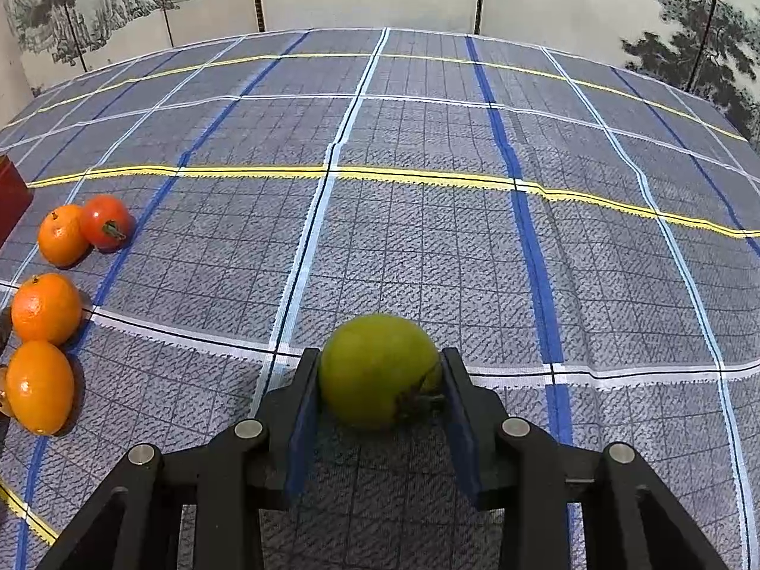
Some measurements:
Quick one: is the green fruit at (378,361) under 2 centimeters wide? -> Nope
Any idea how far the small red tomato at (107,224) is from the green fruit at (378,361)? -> 15.9 centimeters
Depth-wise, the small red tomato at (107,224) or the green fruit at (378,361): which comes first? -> The green fruit
